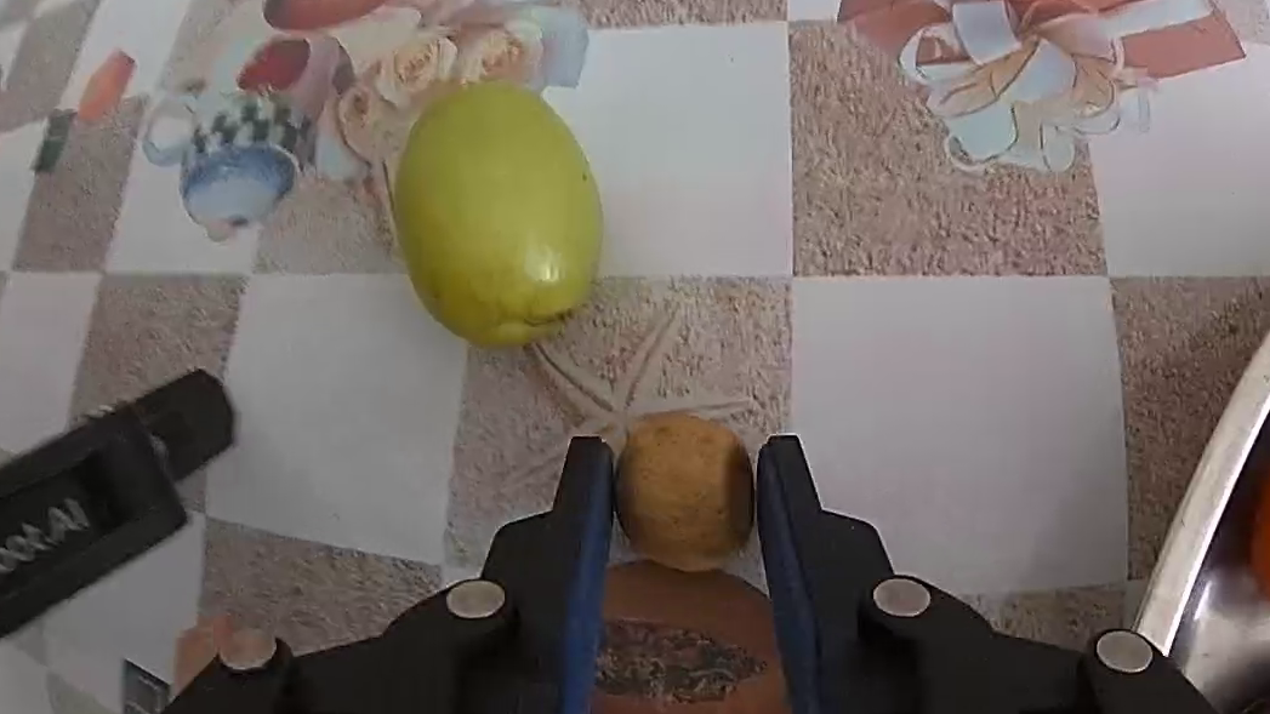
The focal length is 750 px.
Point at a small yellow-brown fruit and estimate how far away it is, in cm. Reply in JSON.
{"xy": [687, 487], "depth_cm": 11.8}
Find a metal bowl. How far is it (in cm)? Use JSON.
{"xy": [1226, 443], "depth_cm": 9.0}
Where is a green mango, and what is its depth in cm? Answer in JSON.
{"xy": [499, 212], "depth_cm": 12.3}
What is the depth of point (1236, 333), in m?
0.126
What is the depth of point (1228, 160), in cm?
13.7
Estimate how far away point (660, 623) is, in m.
0.126
